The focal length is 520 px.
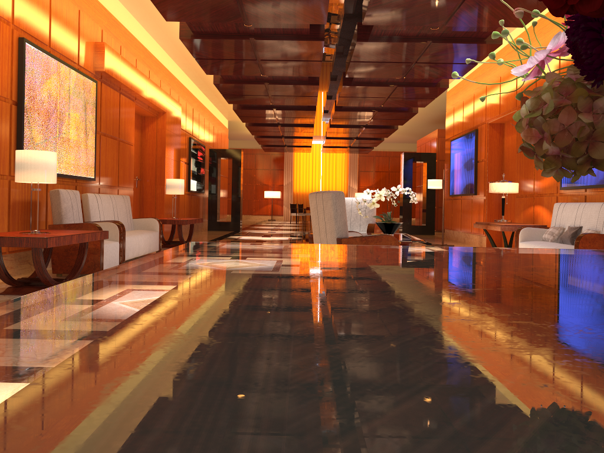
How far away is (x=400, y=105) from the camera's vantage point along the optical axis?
12.6 m

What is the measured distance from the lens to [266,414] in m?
0.23

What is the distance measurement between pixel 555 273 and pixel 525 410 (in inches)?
23.0

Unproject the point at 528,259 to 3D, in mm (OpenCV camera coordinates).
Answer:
(420, 99, 969)

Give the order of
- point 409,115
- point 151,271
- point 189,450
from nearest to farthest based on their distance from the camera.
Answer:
point 189,450 → point 151,271 → point 409,115

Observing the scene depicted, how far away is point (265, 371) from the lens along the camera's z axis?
288 mm

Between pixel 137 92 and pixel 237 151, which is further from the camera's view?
pixel 237 151

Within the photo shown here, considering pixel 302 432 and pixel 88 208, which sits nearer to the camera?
pixel 302 432

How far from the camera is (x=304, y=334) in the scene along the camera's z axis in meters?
0.37

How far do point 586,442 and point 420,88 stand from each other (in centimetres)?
1106

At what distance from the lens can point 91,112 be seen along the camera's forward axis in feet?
24.3

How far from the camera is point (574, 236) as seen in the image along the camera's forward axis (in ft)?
21.5

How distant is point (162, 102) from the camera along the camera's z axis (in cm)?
1074

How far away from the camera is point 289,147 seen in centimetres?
2221

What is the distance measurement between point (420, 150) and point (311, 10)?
1452cm

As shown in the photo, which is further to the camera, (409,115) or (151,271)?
(409,115)

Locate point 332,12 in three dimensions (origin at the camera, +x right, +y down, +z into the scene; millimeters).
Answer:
(534, -3325, 9008)

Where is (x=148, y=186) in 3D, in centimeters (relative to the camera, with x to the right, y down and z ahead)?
(-323, -40, 1102)

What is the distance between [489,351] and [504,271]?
48 cm

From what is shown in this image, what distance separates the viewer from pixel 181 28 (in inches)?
307

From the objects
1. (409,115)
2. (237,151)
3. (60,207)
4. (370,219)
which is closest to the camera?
(60,207)

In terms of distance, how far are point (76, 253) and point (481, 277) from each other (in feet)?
18.5

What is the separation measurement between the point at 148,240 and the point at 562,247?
563 centimetres
